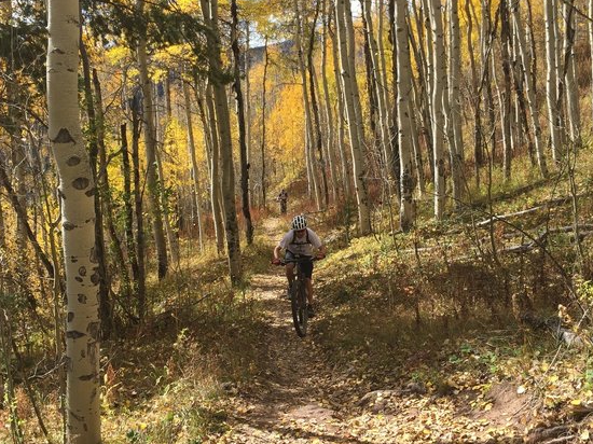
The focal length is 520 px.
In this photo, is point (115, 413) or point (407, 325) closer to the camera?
point (115, 413)

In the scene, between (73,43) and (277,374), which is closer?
(73,43)

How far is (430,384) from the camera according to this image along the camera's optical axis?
521 cm

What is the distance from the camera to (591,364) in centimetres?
412

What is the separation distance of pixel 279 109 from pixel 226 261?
27.0m

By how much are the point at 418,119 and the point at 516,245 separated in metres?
13.4

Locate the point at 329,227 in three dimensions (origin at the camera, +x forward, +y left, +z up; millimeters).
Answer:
(16406, -1042, -169)

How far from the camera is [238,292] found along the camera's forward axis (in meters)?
10.0

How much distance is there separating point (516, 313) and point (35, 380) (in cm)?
525

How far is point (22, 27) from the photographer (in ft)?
22.0

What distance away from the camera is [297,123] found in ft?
120

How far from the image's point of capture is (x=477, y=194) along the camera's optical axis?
1274 centimetres

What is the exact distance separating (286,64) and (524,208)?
15310mm

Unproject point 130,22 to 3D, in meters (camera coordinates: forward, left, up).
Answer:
(7.24, 2.35, 2.85)

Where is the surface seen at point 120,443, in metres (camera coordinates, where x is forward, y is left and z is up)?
(4.46, 1.47, -1.84)

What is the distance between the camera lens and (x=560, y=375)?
426 cm

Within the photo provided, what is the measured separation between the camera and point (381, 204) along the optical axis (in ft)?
43.7

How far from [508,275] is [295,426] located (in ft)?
10.3

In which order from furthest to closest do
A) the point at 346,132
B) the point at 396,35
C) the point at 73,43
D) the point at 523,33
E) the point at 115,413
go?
the point at 346,132, the point at 523,33, the point at 396,35, the point at 115,413, the point at 73,43

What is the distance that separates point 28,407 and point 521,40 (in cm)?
1245

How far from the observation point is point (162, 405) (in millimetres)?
5244

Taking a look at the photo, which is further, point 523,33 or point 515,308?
point 523,33

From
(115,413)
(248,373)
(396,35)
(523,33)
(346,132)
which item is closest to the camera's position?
(115,413)
